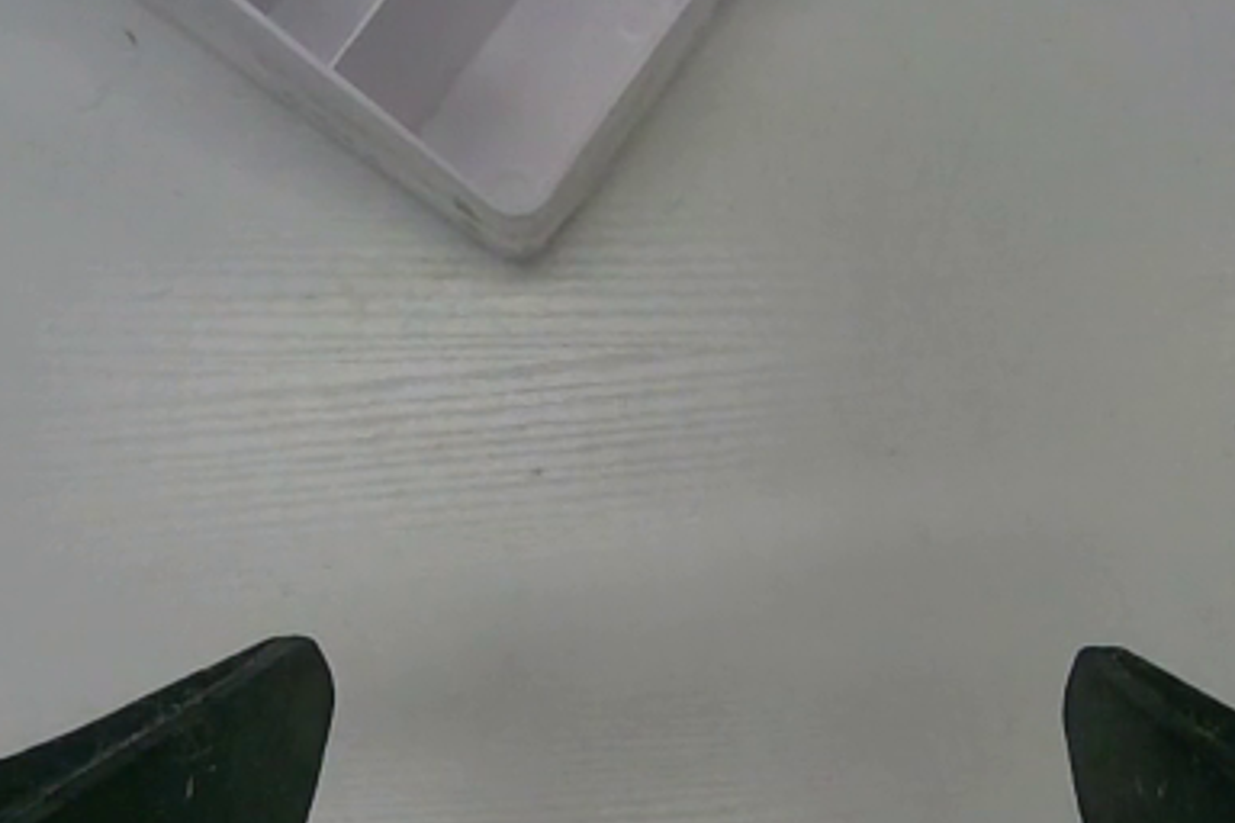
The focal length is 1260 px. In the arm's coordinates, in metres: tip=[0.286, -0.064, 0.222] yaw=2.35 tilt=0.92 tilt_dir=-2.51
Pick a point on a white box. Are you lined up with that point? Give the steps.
White box: pixel (532, 210)
Going straight down, the gripper lands at: (586, 601)
Gap right in the picture: about -0.017 m
Gap up in the picture: about 0.090 m
Picture right, in the arm's axes = (cos(yaw), sin(yaw)) = (cos(2.35), sin(2.35)) = (-0.703, 0.711)
Picture up, in the arm's axes = (-sin(yaw), cos(yaw)) = (-0.711, -0.703)
Move = gap right * picture right + gap up * picture up = -0.017 * (-0.703, 0.711) + 0.090 * (-0.711, -0.703) = (-0.052, -0.075) m
Goal = tip + move = (0.286, -0.064) + (-0.052, -0.075) = (0.234, -0.139) m
Length of the move = sqrt((-0.052)^2 + (-0.075)^2) = 0.091 m
Lined up (within 0.02 m)? 0.091 >= 0.02, so no
